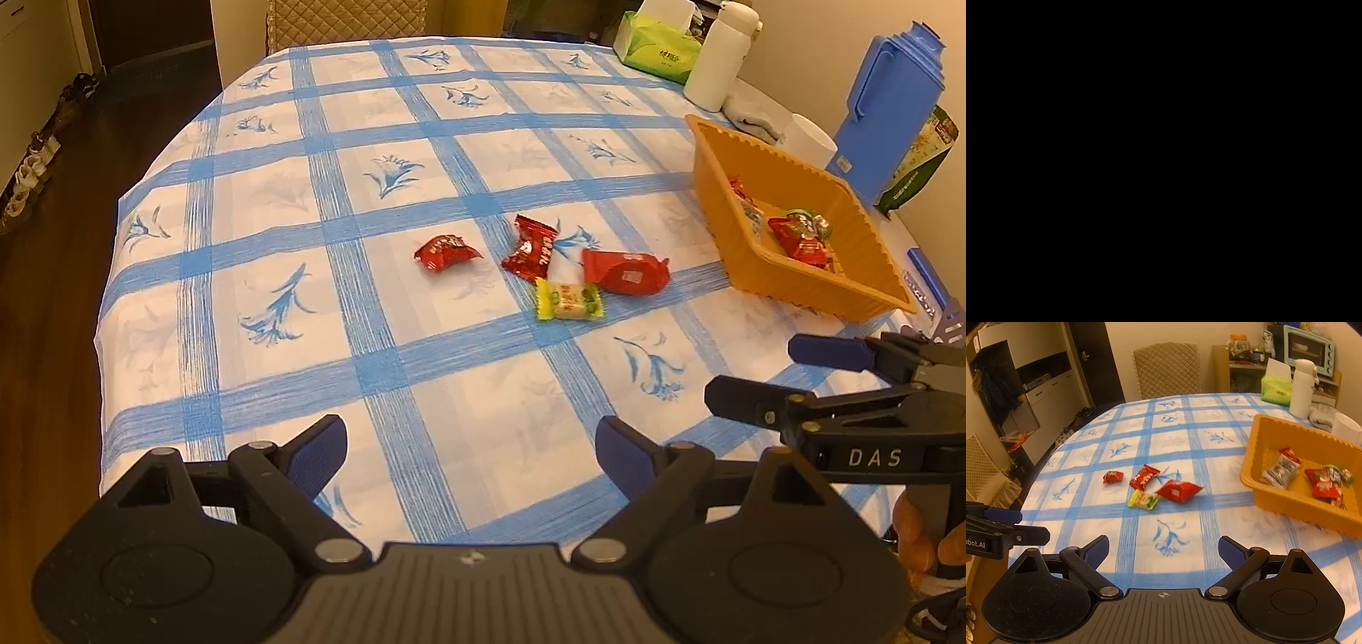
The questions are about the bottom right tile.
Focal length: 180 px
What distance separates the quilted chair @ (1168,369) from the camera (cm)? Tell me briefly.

From the lens, the quilted chair @ (1168,369) is about 101.3 cm away.

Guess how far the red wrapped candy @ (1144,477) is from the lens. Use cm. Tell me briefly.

The red wrapped candy @ (1144,477) is at a depth of 30.9 cm.

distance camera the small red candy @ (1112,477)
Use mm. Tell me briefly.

The depth of the small red candy @ (1112,477) is 326 mm.

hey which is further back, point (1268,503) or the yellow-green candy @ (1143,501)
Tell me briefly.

Of point (1268,503) and the yellow-green candy @ (1143,501), the camera is farther from the yellow-green candy @ (1143,501).

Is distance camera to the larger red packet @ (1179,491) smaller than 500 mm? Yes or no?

Yes

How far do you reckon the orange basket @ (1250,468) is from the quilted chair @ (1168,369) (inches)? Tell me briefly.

The distance separating the orange basket @ (1250,468) and the quilted chair @ (1168,369) is roughly 43.9 in.

